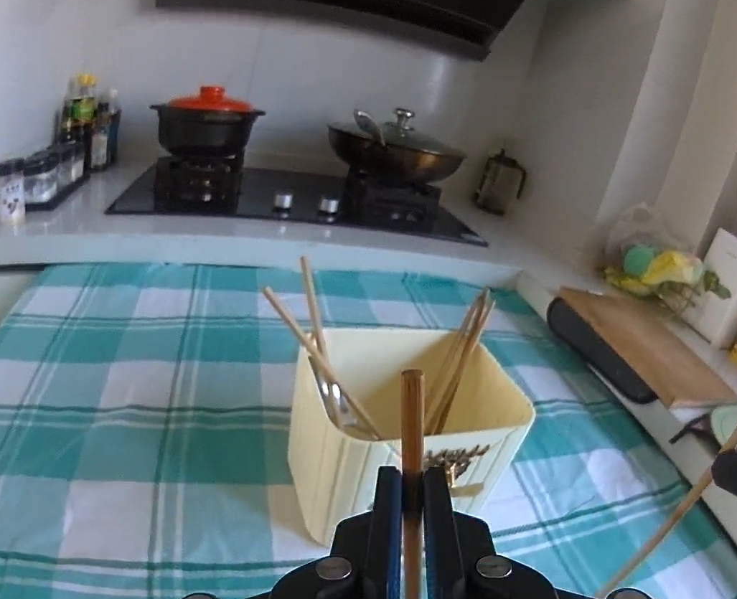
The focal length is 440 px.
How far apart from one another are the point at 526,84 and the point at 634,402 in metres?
1.072

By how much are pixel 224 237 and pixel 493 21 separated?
897mm

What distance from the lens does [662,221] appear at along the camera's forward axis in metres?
0.897

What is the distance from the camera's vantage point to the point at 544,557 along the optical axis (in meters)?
0.320

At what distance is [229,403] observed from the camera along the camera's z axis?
1.398ft

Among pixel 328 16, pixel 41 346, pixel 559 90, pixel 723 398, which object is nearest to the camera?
pixel 41 346

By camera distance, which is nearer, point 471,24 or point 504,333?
point 504,333

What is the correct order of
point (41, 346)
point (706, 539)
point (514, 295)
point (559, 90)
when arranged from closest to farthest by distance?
1. point (706, 539)
2. point (41, 346)
3. point (514, 295)
4. point (559, 90)

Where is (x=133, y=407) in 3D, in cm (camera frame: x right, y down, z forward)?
(-23.6, 9.8, 38.9)

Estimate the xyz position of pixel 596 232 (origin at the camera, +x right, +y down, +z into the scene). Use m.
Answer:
(0.531, -0.174, 0.945)

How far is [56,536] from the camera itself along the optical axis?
0.802 feet

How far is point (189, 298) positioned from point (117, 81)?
0.812 m

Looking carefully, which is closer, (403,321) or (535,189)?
(403,321)

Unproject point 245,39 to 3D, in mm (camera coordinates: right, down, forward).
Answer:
(-333, -701, 1003)

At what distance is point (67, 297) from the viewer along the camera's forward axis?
0.532 metres

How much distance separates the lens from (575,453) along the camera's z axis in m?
0.450

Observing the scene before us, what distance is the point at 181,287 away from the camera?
0.613m

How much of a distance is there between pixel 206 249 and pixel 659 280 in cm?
87.5

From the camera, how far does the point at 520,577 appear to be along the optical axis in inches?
2.49

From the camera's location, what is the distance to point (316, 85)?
1.114m

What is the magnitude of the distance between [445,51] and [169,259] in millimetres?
967

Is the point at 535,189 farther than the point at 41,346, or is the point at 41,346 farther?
the point at 535,189

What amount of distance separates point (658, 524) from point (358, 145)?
82.8 cm
